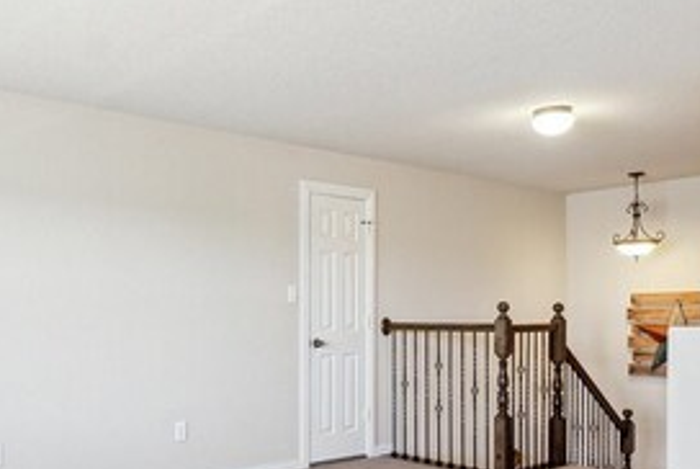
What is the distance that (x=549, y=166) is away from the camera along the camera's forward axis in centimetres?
634

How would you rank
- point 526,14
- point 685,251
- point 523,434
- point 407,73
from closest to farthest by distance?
point 526,14
point 407,73
point 523,434
point 685,251

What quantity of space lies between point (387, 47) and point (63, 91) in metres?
1.72

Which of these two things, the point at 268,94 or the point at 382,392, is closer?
the point at 268,94

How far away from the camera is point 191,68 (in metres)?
3.65

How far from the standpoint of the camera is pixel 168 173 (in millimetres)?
4486

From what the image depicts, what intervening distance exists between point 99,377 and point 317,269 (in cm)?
188

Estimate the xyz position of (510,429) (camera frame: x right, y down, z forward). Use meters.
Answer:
(1.05, 1.32, 4.97)

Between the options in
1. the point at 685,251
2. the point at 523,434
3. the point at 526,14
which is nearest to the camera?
the point at 526,14

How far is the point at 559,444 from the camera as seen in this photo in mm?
5387

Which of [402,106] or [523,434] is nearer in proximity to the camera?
[402,106]

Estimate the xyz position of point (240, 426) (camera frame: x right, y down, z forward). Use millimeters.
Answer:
(-737, 1283, 4659)

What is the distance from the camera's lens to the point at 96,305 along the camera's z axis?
4.00m

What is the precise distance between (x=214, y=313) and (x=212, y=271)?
0.27 m

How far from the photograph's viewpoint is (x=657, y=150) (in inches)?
231

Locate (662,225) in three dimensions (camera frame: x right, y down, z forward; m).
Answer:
(2.68, -0.02, 7.03)

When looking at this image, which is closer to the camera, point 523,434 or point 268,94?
point 268,94

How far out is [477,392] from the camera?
5.80 m

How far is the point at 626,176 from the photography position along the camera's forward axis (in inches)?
270

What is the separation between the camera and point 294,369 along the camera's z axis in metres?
5.03

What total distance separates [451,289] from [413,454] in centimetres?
151

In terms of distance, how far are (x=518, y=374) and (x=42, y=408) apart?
11.4 ft

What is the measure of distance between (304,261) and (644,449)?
3.98 meters
